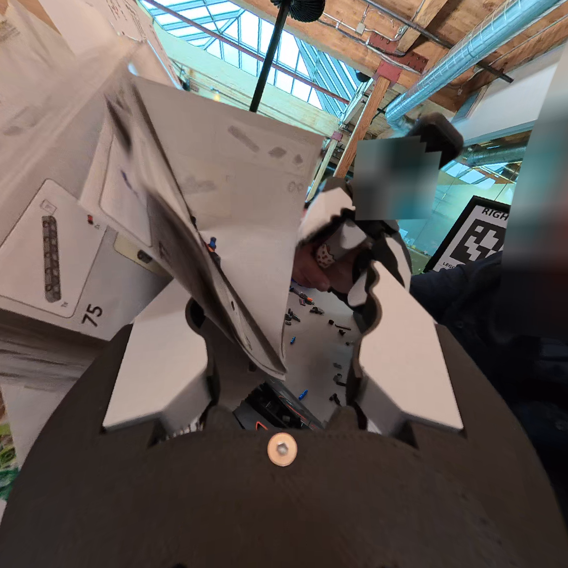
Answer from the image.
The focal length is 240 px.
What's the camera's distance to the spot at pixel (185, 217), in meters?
0.097
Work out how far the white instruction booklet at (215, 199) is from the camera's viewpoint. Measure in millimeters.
98
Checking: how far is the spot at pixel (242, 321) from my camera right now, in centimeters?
11.8
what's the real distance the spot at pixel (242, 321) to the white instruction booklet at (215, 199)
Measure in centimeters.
5.7
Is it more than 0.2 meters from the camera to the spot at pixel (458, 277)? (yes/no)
yes
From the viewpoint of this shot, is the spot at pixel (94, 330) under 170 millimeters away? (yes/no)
yes
